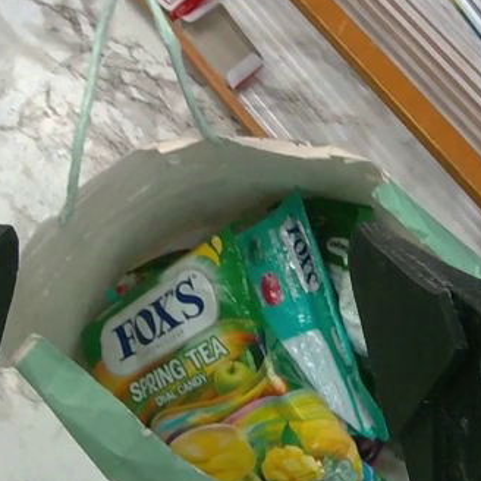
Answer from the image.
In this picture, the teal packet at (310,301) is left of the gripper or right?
The teal packet at (310,301)? right.
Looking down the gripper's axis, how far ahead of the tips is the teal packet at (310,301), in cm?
6.1 cm from the fingertips.
